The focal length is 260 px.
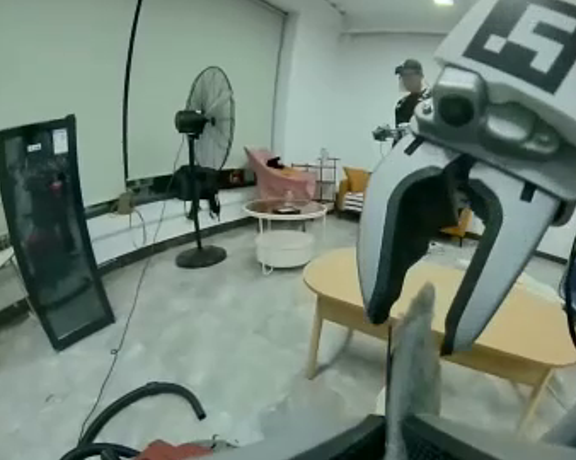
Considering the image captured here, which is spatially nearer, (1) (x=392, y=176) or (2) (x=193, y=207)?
(1) (x=392, y=176)

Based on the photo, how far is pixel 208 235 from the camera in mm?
2910

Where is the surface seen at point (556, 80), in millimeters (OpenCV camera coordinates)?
(104, -75, 67)

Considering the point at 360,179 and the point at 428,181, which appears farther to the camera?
the point at 360,179

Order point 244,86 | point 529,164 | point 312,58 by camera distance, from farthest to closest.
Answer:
1. point 312,58
2. point 244,86
3. point 529,164

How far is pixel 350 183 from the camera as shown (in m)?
3.571

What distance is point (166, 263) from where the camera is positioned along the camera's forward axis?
2267 mm

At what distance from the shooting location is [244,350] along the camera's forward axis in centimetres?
119.9

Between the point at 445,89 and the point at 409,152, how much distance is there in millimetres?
44

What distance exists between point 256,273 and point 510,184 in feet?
6.483

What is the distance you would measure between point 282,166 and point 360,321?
2656 mm

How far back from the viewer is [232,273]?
2.021 metres

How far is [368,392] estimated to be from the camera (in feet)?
2.841

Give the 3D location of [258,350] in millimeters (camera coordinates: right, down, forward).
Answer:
(-170, 562, 1194)

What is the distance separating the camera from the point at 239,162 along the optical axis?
3.319 m

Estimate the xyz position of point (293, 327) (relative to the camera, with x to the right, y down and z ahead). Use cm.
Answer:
(1.1, 51.7, 134.0)

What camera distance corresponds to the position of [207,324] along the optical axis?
4.642 ft

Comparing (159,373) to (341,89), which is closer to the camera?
(159,373)

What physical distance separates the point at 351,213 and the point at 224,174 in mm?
1714

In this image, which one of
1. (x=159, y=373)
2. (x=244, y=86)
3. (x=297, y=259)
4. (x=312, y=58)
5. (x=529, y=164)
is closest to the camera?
(x=529, y=164)

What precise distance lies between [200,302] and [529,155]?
1.755 meters

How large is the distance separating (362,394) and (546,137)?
1.066 m

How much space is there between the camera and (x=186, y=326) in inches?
55.47
